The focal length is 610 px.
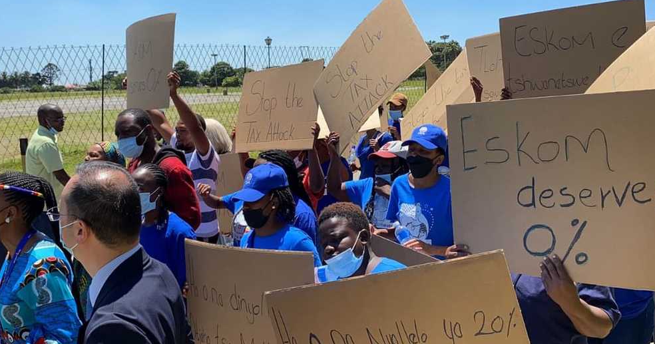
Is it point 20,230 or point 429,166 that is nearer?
point 20,230

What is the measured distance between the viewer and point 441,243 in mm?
3469

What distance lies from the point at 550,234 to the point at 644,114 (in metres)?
0.50

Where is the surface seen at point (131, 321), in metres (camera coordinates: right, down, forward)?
(-0.57, 0.44, 1.78)

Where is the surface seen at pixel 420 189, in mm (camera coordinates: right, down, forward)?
(550, 106, 3604)

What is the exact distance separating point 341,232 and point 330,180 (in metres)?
2.07

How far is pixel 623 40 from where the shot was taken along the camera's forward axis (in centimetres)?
374

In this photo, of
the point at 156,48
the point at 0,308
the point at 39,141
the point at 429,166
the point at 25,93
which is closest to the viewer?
the point at 0,308

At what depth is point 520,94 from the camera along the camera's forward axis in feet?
13.7

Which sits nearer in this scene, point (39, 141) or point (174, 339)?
point (174, 339)

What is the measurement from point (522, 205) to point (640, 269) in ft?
1.38

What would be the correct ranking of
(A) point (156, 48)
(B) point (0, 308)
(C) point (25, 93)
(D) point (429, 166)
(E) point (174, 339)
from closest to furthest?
(E) point (174, 339)
(B) point (0, 308)
(D) point (429, 166)
(A) point (156, 48)
(C) point (25, 93)

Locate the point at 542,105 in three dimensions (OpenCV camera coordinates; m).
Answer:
(0.75, -0.23, 2.12)

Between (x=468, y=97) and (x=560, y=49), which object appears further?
(x=468, y=97)

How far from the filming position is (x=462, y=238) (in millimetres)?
2266

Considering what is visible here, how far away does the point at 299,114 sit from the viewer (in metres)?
4.91

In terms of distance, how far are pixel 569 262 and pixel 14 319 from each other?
219 centimetres

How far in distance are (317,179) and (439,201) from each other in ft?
4.66

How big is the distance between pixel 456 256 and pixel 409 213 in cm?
126

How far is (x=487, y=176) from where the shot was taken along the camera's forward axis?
7.32 ft

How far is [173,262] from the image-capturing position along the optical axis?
125 inches

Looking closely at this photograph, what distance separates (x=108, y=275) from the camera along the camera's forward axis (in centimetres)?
200

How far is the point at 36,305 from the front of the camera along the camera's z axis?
8.27ft
